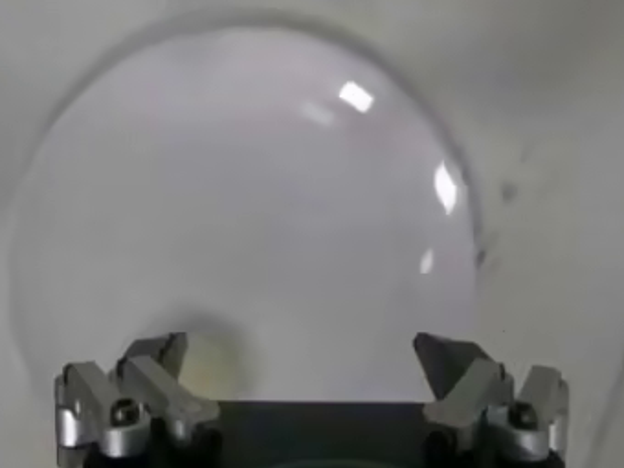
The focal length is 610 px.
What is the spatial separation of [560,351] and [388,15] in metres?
0.293

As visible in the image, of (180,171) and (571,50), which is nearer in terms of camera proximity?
(180,171)

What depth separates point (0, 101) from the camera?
37.5 centimetres

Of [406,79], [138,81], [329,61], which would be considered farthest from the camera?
[406,79]

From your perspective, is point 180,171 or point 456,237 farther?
point 456,237

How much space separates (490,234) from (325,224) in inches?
5.31

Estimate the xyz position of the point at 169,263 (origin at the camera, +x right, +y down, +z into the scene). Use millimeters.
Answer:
(-96, 20, 405)

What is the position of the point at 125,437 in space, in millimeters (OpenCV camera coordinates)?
(-45, 49, 146)

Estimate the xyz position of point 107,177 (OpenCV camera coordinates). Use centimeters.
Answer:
(-13.4, -3.7, 38.8)

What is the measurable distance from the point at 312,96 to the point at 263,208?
0.084m

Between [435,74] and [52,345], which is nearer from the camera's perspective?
[52,345]

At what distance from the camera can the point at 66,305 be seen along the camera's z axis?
39.0cm

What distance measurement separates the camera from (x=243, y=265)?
16.47 inches

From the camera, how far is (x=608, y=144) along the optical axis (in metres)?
0.497

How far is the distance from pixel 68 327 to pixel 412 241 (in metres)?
0.243

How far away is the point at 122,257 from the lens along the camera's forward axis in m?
0.397

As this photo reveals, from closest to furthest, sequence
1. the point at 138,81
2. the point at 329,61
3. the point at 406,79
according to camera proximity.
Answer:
the point at 138,81
the point at 329,61
the point at 406,79

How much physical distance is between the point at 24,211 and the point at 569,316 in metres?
0.411

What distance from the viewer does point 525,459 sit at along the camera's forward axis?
152 mm

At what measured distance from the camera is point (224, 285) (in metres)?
0.416

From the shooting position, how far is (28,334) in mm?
384

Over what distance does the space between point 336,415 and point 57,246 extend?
0.282m

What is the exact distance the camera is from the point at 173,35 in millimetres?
402
